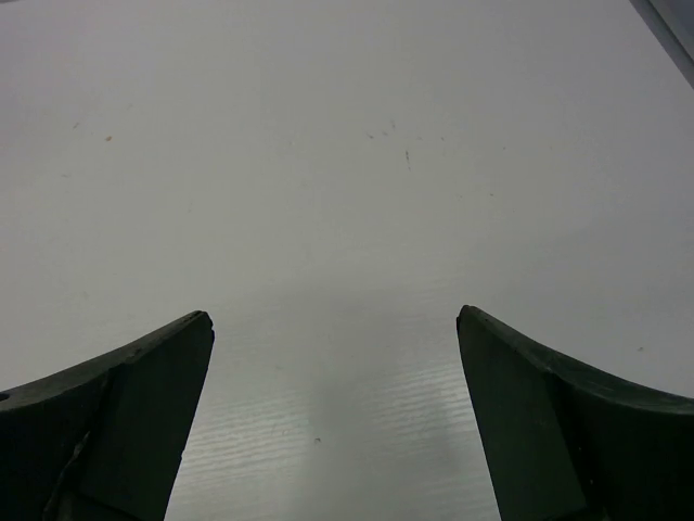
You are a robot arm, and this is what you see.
(1) Tell me the distance between the spot at pixel x=181, y=264 and the spot at pixel x=619, y=144. Give it in inches. Just the number.
Solution: 11.4
(2) Need to know the nearer one: the spot at pixel x=662, y=369 or the spot at pixel x=104, y=377.
Solution: spot at pixel x=104, y=377
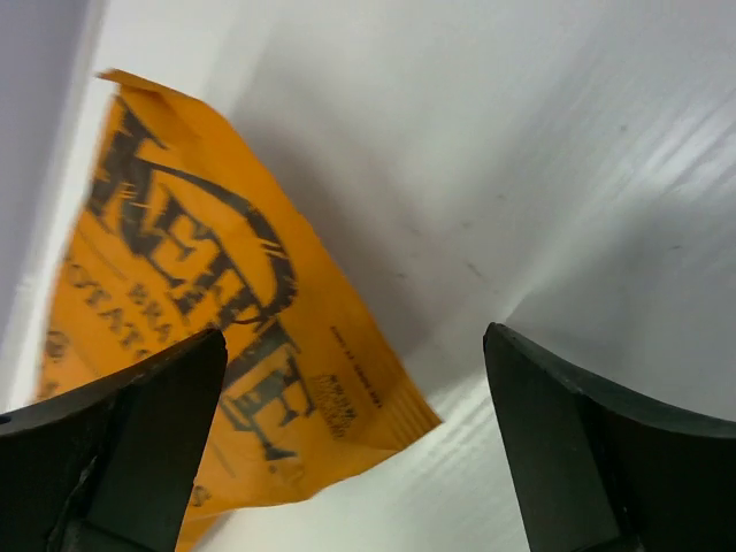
(3) Tell me the distance between the spot at pixel x=487, y=239 and the spot at pixel x=665, y=64. Give it in inches. Just the number.
Solution: 2.8
(4) Need to know the nearer one: the spot at pixel x=204, y=420 or the spot at pixel x=368, y=29.
Solution: spot at pixel x=204, y=420
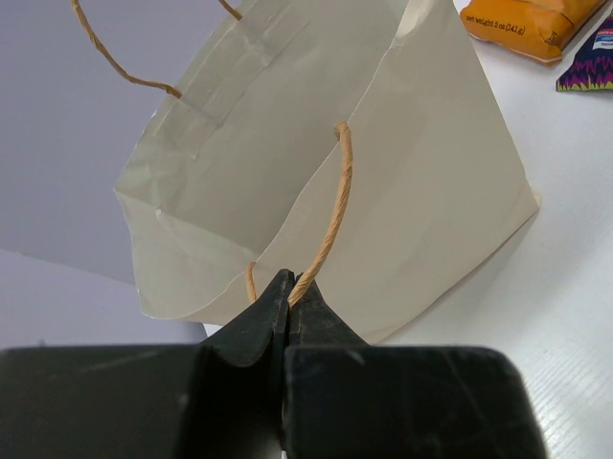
(5) Tell me the distance between the spot at pixel x=306, y=143 and the spot at pixel x=473, y=310. Give it in inches. Just the number.
Solution: 9.5
(6) Need to know the nearer one: the spot at pixel x=537, y=24 or the spot at pixel x=340, y=275.
Solution: spot at pixel x=340, y=275
